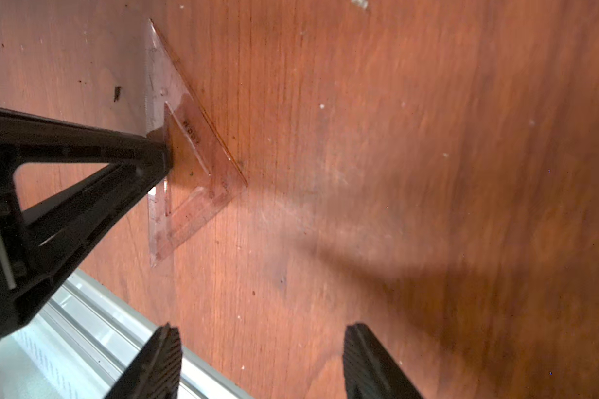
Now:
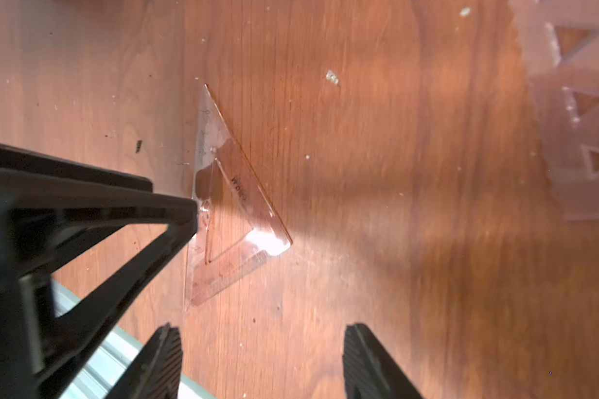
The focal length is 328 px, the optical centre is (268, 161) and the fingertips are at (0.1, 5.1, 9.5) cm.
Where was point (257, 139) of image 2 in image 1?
[259, 84]
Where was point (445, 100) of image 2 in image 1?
[521, 28]
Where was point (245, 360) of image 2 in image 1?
[243, 333]
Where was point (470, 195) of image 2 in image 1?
[543, 157]
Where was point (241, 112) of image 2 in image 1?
[238, 49]
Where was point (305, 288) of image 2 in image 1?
[314, 261]
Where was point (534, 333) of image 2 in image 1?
out of view
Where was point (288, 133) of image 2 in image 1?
[297, 75]
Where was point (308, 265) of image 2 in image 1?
[317, 234]
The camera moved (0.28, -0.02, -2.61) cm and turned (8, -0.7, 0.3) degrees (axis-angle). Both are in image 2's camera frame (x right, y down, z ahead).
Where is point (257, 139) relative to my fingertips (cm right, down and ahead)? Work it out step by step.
In image 1: (259, 84)
Lens distortion: small
Without the rotation = (259, 84) rotated by (-8, 0.7, -0.3) degrees = (263, 131)
Parallax in y = 131 - 139 = -8 px, too small to triangulate
Estimated depth: about 14.7 cm
Right of the camera = (x - centre x) * depth / focal length = (257 - 268) * 14.7 / 328 = -0.5 cm
Down from the camera = (y - centre y) * depth / focal length = (139 - 161) * 14.7 / 328 = -1.0 cm
Offset = (right, down, depth) - fingertips = (-0.5, -1.0, 14.7) - (0.1, 5.1, 9.5) = (-0.6, -6.1, 5.2) cm
If I closed now, would that point be between the fingertips? no
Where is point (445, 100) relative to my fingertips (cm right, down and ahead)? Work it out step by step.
In image 1: (521, 28)
Lens distortion: small
Without the rotation = (521, 28) rotated by (-8, 0.7, -0.3) degrees = (515, 77)
Parallax in x = 515 - 445 = 70 px
Pixels from centre = 515 - 268 = 247 px
Depth = (focal length * move right - pixels from centre * move ahead) / parallax = (328 * 0.28 - 247 * (-2.61)) / 70 = (91.84 - (-644.67)) / 70 = 736.51 / 70 = 10.5 cm
Right of the camera: about 5.7 cm
Down from the camera: about -1.8 cm
Offset = (right, down, depth) - fingertips = (5.7, -1.8, 10.5) - (0.1, 5.1, 9.5) = (5.6, -6.9, 1.0) cm
If I closed now, would that point be between the fingertips? no
